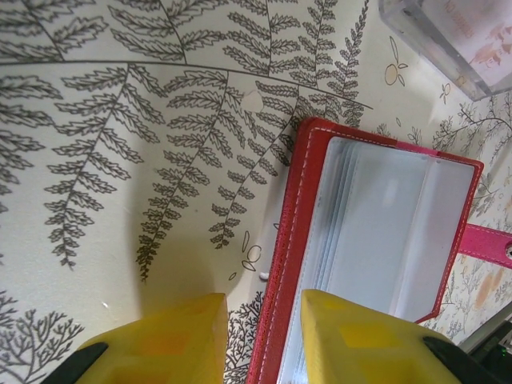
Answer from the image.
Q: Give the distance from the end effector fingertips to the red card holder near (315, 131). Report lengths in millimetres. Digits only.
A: 55
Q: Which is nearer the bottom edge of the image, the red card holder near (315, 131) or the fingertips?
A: the fingertips
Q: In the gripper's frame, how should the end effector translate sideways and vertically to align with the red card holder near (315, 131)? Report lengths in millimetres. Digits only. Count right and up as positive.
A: 15, 47
